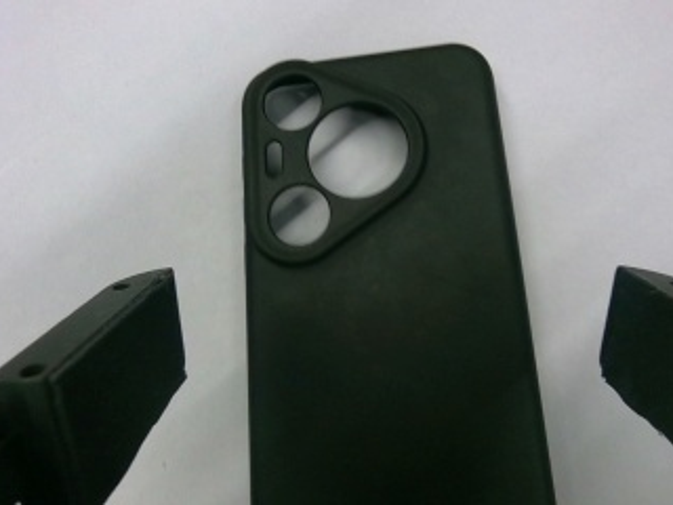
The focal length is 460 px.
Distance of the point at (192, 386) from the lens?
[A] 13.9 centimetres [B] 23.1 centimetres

A

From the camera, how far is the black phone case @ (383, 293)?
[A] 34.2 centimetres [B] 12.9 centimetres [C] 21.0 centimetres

B

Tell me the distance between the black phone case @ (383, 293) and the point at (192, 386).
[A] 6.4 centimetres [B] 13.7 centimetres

A

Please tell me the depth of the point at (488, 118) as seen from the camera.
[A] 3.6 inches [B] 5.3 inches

B

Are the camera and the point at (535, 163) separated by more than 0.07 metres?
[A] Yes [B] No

A

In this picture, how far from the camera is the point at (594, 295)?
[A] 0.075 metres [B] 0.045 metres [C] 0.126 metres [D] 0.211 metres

C

